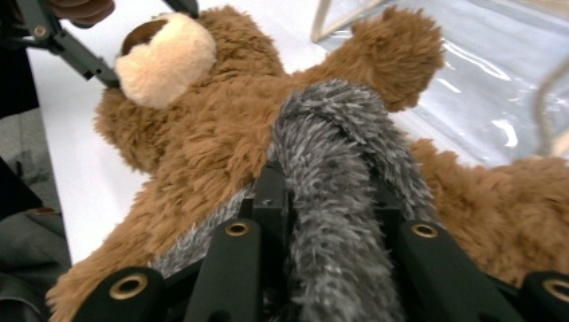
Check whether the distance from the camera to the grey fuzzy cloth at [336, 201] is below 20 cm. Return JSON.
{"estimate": true}
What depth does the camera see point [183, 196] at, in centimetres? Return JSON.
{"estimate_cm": 12.8}
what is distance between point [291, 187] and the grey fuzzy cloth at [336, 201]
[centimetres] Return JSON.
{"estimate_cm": 1.5}
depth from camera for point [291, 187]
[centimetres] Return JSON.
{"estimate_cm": 8.4}
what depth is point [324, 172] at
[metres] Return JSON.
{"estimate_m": 0.083}
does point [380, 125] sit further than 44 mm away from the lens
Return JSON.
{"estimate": true}
